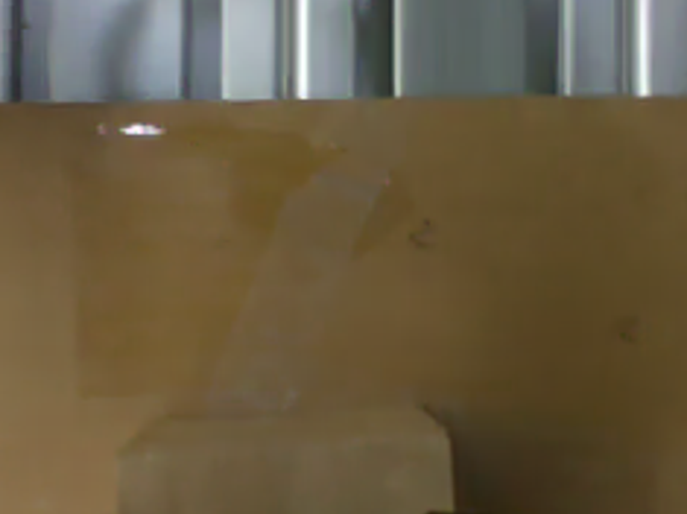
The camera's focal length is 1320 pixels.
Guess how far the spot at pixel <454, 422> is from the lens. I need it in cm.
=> Roughly 29.6cm.
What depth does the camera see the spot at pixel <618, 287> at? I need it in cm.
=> Roughly 29.8cm.
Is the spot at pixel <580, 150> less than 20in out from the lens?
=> Yes.
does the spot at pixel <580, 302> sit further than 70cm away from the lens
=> No.
